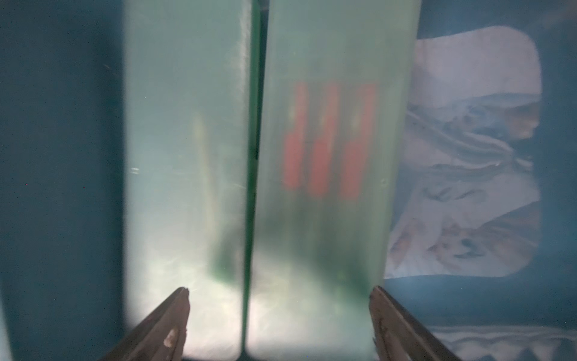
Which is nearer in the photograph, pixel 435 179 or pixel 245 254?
pixel 245 254

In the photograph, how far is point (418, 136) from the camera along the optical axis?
0.126m

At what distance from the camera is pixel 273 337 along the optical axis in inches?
4.25

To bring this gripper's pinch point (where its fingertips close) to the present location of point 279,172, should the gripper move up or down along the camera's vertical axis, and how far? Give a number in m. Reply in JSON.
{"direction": "up", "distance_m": 0.055}

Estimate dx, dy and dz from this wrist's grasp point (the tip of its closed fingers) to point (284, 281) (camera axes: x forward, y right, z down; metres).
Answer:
(0.009, 0.002, -0.003)

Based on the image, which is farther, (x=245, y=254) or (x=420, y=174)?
(x=420, y=174)

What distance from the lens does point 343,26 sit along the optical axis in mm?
96

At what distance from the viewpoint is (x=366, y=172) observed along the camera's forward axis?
0.312 feet

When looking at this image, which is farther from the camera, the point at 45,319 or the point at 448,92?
the point at 448,92

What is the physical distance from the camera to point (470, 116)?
12.2 centimetres

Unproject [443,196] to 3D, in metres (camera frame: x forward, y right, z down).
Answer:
(0.126, 0.102, 0.008)

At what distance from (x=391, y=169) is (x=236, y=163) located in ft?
0.242

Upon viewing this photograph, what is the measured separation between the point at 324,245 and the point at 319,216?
14 millimetres

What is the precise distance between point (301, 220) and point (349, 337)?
6.1cm

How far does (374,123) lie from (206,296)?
118 millimetres

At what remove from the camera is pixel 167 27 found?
0.331 ft

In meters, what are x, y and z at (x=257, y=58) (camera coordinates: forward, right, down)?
(0.101, -0.011, -0.058)

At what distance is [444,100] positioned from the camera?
0.123 metres

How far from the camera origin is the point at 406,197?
12.8cm

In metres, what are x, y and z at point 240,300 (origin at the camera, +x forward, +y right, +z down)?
(0.108, -0.021, 0.058)

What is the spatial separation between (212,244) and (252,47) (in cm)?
9.4

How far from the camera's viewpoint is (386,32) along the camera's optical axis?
0.309 feet

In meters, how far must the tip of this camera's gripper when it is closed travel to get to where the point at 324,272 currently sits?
0.024

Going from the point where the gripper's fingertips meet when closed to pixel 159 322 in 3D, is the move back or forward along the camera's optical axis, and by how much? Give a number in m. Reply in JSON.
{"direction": "back", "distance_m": 0.025}

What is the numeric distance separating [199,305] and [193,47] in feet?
0.407
